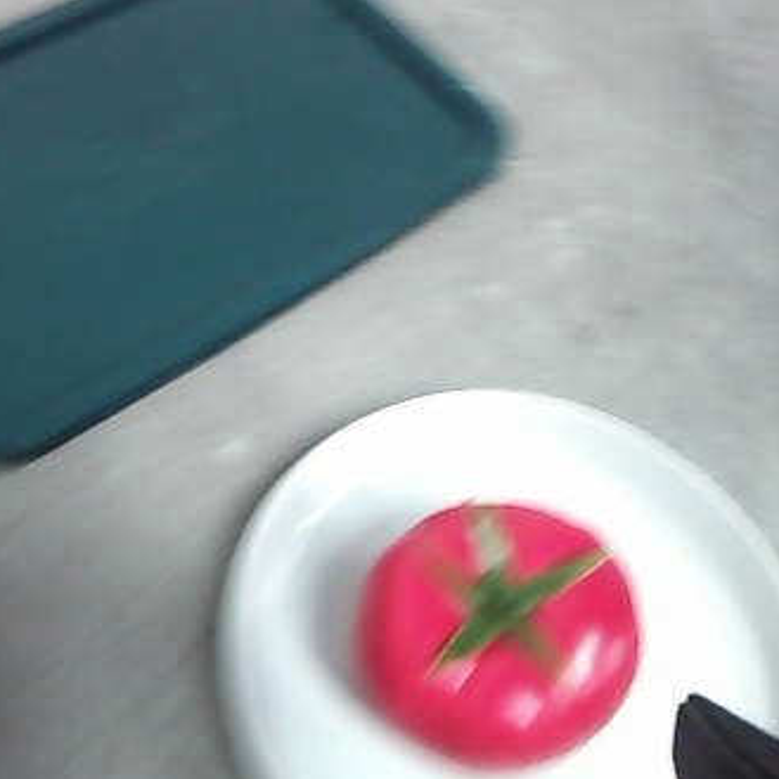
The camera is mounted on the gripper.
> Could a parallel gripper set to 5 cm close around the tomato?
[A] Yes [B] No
B
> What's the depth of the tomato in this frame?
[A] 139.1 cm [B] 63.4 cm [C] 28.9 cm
C
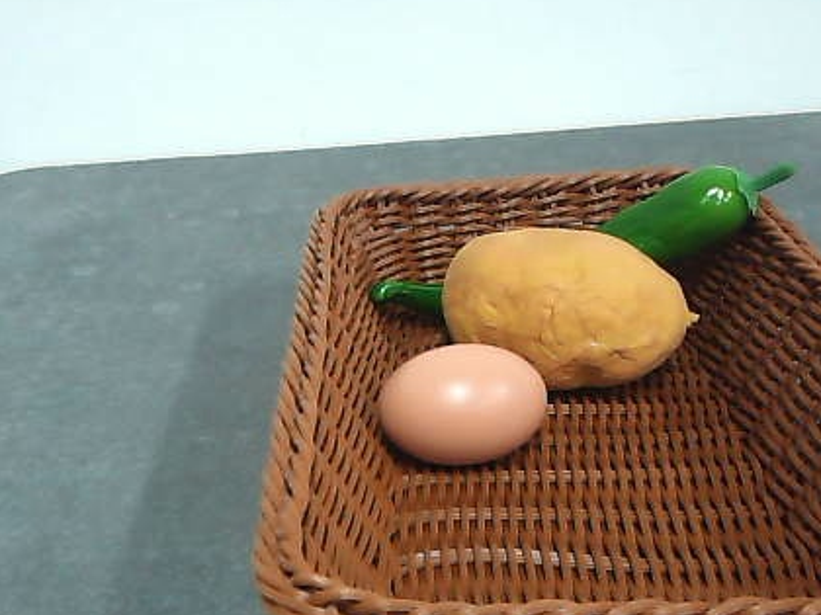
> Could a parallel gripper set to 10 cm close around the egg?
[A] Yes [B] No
A
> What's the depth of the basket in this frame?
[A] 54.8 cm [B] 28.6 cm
B
